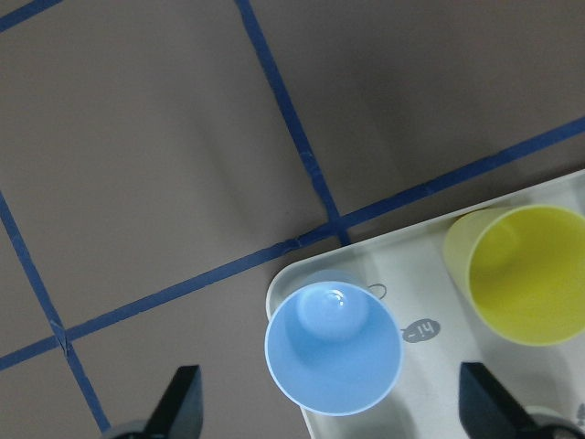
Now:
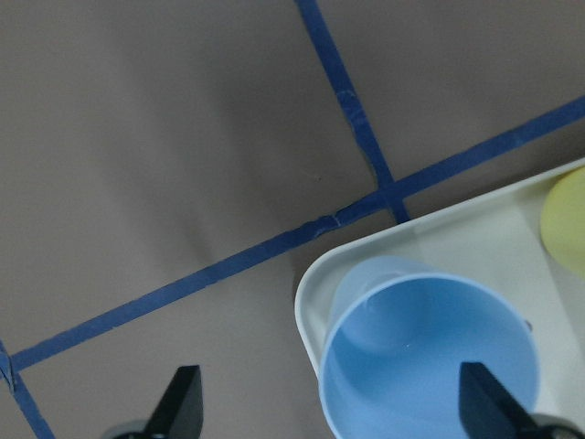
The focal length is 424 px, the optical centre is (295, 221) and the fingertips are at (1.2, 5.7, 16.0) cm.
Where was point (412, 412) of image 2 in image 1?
[337, 377]
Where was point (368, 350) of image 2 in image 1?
[316, 335]
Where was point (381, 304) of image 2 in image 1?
[328, 302]
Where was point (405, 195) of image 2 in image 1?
[348, 226]
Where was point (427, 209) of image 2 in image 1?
[363, 237]
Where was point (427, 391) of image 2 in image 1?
[350, 365]
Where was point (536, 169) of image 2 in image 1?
[441, 211]
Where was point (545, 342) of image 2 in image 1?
[450, 339]
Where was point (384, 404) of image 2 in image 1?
[320, 371]
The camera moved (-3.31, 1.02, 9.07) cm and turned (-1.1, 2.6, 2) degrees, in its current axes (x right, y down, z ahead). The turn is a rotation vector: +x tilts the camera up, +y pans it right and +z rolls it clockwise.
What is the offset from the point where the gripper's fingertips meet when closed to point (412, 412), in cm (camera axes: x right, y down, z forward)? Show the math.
Match in image 1: (337, 377)
Lens distortion: small
Corrected for the turn = (337, 377) rotated by (1.1, -2.6, -2) degrees = (323, 366)
Shift in x = 323 - 412 = -89 px
Pixels from centre = 323 - 295 = 28 px
Depth = (focal length * move right - pixels from centre * move ahead) / shift = (424 * (-3.31) - 28 * 9.07) / (-89) = (-1403.44 - 253.96) / (-89) = -1657.4 / (-89) = 18.6 cm
Right of the camera = (x - centre x) * depth / focal length = (412 - 295) * 18.6 / 424 = 5.1 cm
Down from the camera = (y - centre y) * depth / focal length = (412 - 221) * 18.6 / 424 = 8.4 cm
From the fingertips = (right, down, depth) - fingertips = (5.1, 8.4, 18.6) - (1.2, 5.7, 16.0) = (3.9, 2.7, 2.6) cm
Would the fingertips close on that exact spot? no
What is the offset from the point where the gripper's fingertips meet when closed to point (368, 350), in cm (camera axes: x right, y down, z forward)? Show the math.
Match in image 1: (316, 335)
Lens distortion: small
Corrected for the turn = (316, 335) rotated by (1.1, -2.6, -2) degrees = (300, 326)
Shift in x = 300 - 368 = -68 px
Pixels from centre = 300 - 295 = 5 px
Depth = (focal length * move right - pixels from centre * move ahead) / shift = (424 * (-3.31) - 5 * 9.07) / (-68) = (-1403.44 - 45.35) / (-68) = -1448.79 / (-68) = 21.3 cm
Right of the camera = (x - centre x) * depth / focal length = (368 - 295) * 21.3 / 424 = 3.7 cm
Down from the camera = (y - centre y) * depth / focal length = (350 - 221) * 21.3 / 424 = 6.5 cm
From the fingertips = (right, down, depth) - fingertips = (3.7, 6.5, 21.3) - (1.2, 5.7, 16.0) = (2.5, 0.8, 5.3) cm
Would the fingertips close on that exact spot? no
